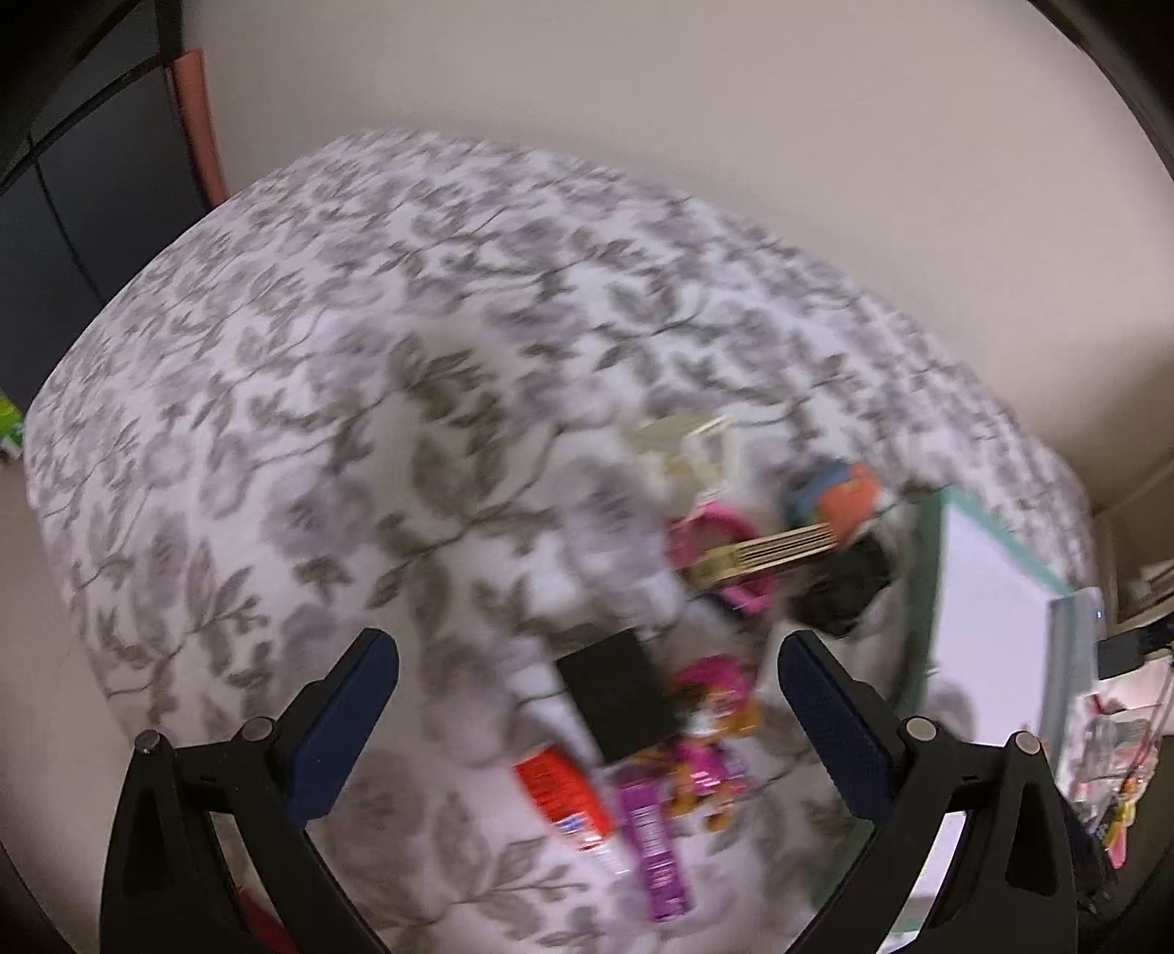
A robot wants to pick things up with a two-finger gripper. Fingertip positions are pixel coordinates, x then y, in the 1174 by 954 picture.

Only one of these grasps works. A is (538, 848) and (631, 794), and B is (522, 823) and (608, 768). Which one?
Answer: A

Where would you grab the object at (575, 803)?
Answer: [[518, 740], [615, 843]]

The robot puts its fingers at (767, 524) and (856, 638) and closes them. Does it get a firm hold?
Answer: Yes

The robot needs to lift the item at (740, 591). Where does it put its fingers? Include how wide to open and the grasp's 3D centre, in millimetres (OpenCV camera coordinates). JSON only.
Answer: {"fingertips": [[772, 523], [859, 636]], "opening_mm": 84, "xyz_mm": [130, 42, 226]}

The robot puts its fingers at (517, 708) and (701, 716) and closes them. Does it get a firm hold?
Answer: No

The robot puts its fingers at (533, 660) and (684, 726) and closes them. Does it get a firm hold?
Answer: No

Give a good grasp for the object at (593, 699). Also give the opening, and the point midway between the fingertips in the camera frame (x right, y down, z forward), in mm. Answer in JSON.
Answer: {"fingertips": [[550, 725], [671, 667]], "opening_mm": 62, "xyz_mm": [12, 86, 190]}

